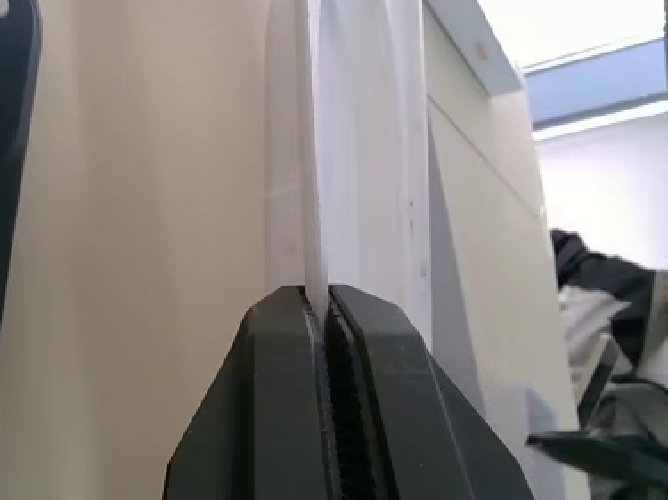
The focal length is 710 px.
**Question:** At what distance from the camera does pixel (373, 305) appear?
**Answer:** Somewhere near 8.9 centimeters.

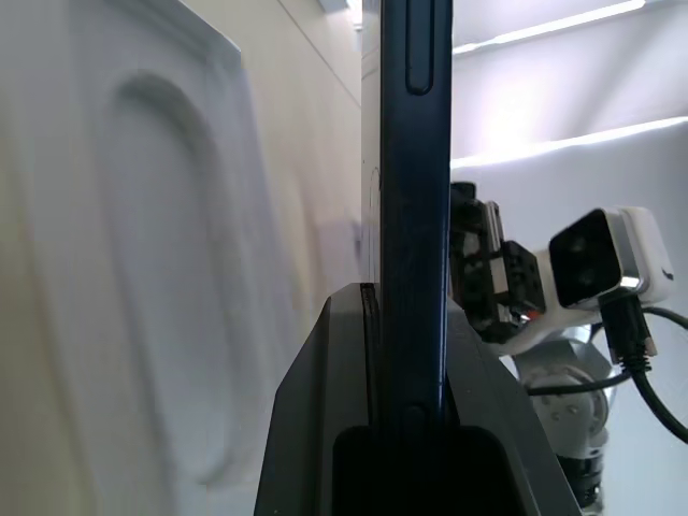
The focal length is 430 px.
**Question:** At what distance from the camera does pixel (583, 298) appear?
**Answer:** Somewhere near 19.9 centimeters.

